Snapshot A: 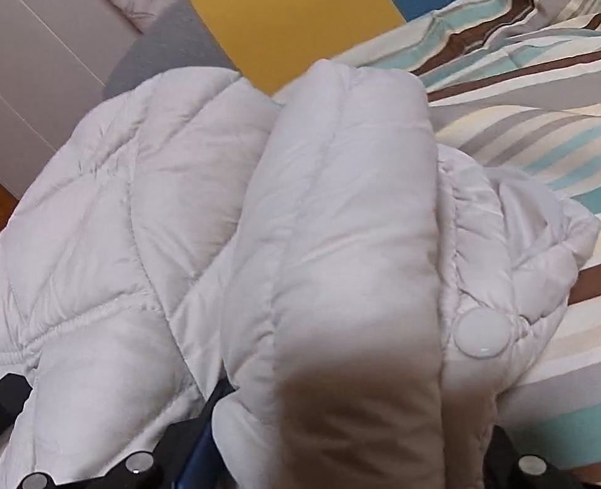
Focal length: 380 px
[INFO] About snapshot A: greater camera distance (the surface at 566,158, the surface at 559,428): The surface at 566,158
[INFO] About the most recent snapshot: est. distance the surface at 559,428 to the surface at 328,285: 11.9 centimeters
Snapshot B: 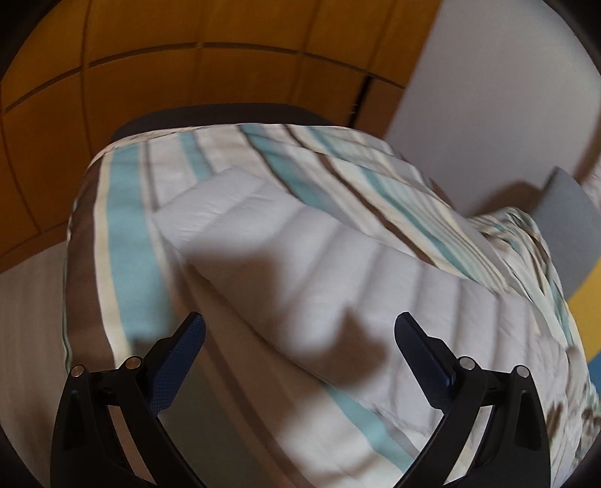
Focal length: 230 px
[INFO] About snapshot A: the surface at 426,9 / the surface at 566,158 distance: 72.4 centimeters
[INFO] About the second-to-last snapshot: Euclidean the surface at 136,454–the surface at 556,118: 28.9 centimeters
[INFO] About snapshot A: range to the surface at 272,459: 7.5 centimeters
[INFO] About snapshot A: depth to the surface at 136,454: 7.5 centimeters
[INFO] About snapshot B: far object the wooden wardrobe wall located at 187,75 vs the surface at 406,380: The wooden wardrobe wall located at 187,75
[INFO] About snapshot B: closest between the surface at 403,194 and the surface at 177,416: The surface at 177,416
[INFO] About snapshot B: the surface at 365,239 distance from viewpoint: 21.9 centimeters
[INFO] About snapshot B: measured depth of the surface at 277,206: 22.7 centimeters
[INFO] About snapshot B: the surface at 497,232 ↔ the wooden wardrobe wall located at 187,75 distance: 103.4 centimeters
